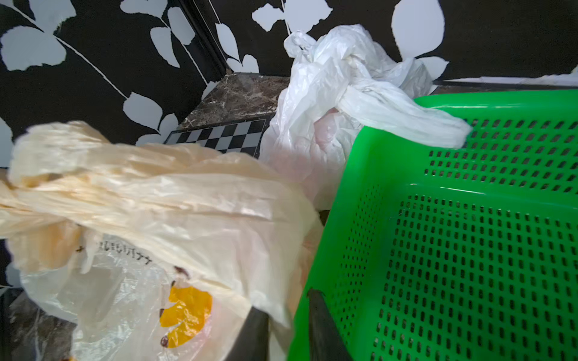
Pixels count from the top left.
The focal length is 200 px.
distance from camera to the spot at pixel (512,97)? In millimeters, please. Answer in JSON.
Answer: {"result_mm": 166}
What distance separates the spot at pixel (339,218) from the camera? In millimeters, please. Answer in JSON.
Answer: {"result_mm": 164}
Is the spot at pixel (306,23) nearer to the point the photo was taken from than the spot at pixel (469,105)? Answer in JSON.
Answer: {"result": false}
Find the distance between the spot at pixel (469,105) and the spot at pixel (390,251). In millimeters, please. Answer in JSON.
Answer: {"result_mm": 147}
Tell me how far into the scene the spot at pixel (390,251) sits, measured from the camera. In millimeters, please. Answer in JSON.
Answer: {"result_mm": 221}
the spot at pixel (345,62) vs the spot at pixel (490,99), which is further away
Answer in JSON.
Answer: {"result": "spot at pixel (345,62)"}
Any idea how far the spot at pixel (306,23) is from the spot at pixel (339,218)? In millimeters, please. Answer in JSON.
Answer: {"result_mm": 413}
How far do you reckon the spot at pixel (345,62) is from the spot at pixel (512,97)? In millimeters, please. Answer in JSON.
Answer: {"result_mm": 145}
